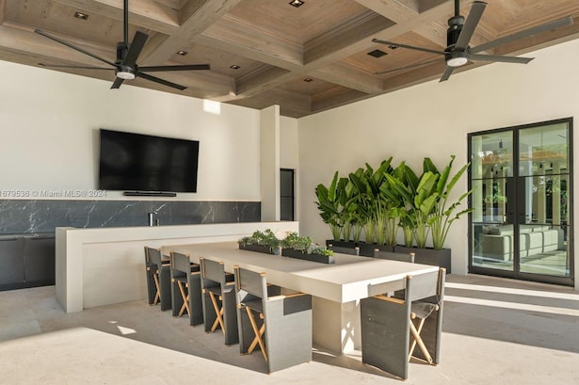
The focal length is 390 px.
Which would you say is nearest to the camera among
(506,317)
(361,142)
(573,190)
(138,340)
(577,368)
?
(577,368)

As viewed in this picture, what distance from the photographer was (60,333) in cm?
350

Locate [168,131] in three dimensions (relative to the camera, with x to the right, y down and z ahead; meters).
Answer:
(-2.22, -1.12, 7.12)

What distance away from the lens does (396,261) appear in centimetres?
341

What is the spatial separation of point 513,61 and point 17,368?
16.6ft

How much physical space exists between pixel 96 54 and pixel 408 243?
5.89 meters

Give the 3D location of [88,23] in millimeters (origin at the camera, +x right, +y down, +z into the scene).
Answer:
(-2629, -2212, 5078)

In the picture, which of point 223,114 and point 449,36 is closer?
point 449,36

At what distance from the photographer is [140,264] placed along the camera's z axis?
15.7 ft

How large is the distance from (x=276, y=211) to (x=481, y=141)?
3804 mm

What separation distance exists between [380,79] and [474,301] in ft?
14.7

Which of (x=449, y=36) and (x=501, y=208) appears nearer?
(x=449, y=36)

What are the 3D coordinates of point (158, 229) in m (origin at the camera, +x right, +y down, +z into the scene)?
(-1.65, 0.46, 4.89)

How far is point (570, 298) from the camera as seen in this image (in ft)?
15.6

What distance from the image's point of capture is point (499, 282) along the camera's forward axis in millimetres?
5713

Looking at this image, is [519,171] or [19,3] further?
[519,171]

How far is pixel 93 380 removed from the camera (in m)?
2.55

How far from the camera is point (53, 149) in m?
5.96

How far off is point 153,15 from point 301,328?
3838mm

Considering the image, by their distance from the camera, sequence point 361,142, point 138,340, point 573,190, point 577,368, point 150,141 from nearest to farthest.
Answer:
point 577,368
point 138,340
point 573,190
point 150,141
point 361,142

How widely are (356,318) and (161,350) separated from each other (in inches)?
61.7

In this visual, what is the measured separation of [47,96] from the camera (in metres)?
5.92

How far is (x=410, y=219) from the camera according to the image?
6.66 m
